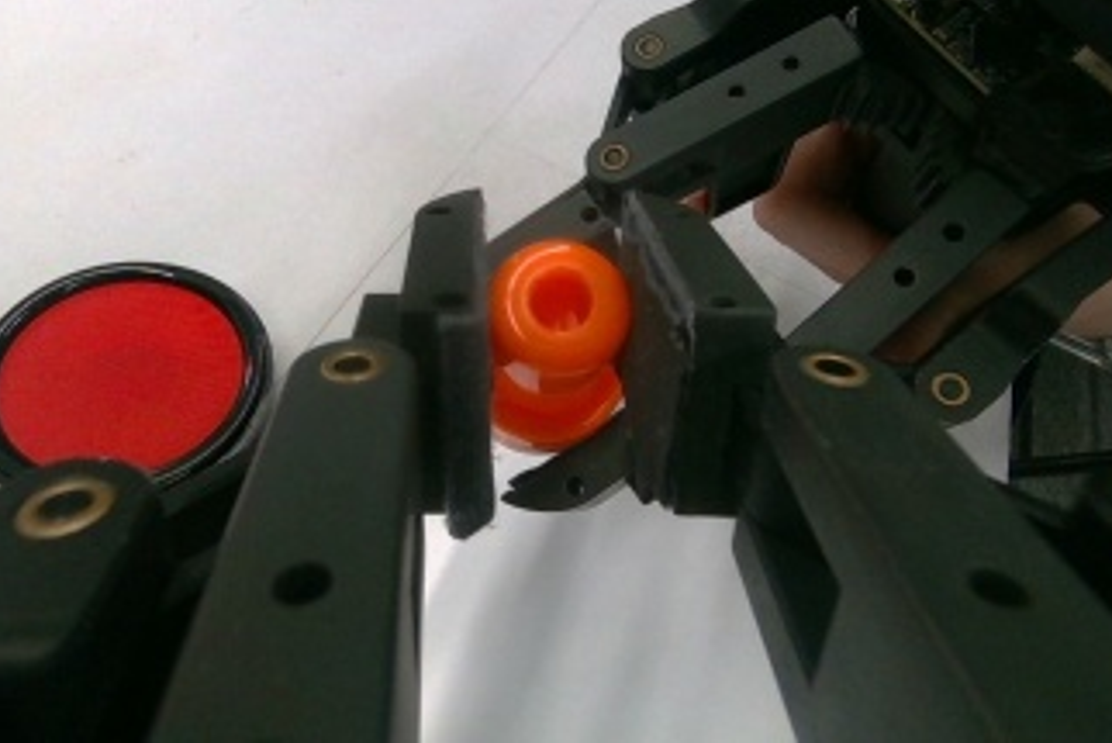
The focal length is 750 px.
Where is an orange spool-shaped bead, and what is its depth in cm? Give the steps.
Pixel: (557, 288)
Edges: (561, 240), (561, 447)
Span in pixels = 447 - 240 = 207 px
Actual span ≈ 3.0 cm
Depth = focal length · actual span / span in pixels = 750 · 3.0 / 207 = 10.9 cm
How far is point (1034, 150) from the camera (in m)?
0.109
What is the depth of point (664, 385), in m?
0.090
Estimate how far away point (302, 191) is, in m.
0.239
